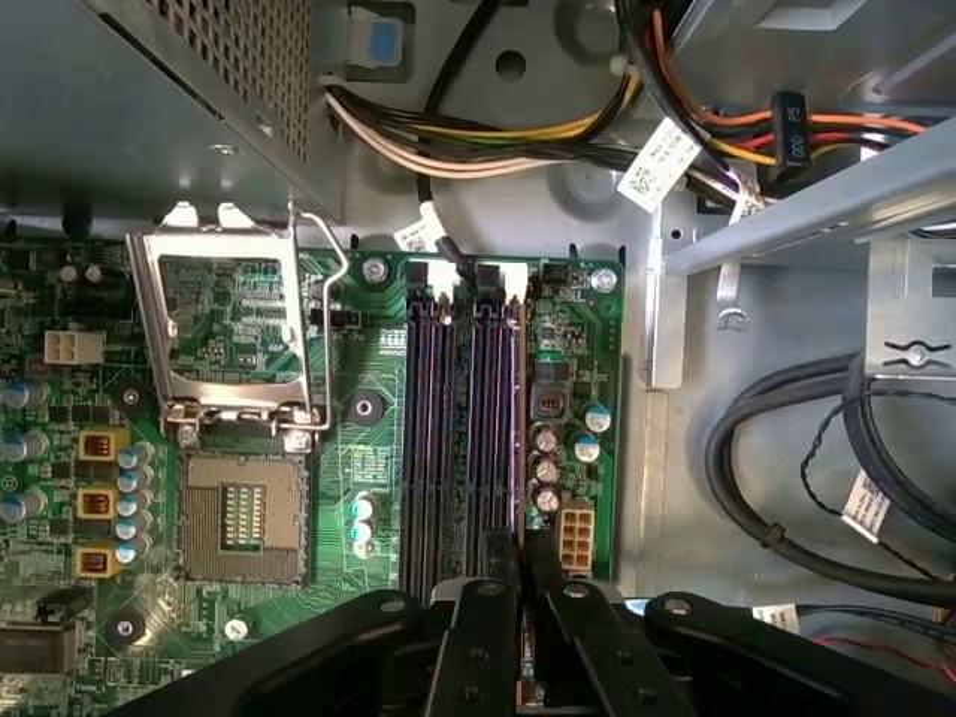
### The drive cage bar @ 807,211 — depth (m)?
0.11 metres.

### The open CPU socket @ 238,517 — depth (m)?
0.19 metres.

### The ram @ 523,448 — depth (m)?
0.18 metres.

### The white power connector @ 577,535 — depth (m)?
0.18 metres.

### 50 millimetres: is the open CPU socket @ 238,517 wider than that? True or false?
False.

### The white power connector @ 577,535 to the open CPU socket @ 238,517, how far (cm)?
11 centimetres.

